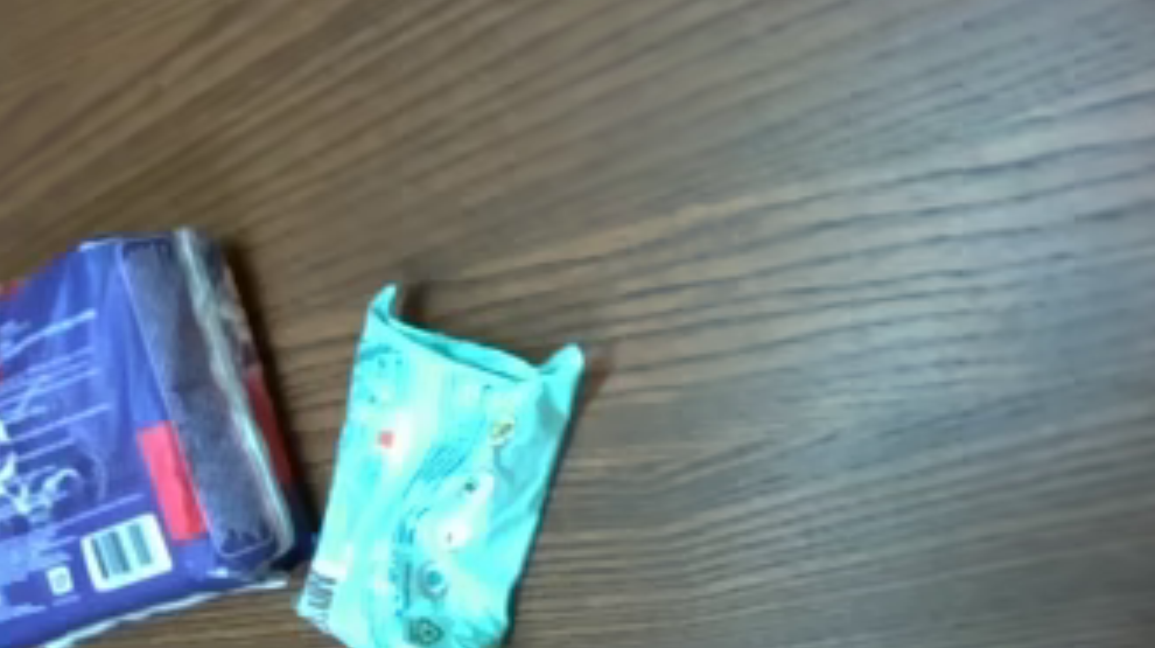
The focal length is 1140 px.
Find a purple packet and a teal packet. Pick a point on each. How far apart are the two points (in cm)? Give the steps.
Purple packet: at (82, 383), depth ≈ 36.8 cm
Teal packet: at (456, 418), depth ≈ 34.8 cm
Difference in the image plane ≈ 12.3 cm
Depth difference = 36.8 - 34.8 = 2.0 cm
Straight-line distance = sqrt(difference in the image plane^2 + depth difference^2) = sqrt(12.3^2 + 2.0^2) = 12.5 cm
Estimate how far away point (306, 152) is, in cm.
40.2
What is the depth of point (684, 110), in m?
0.343
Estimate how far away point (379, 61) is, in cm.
38.9
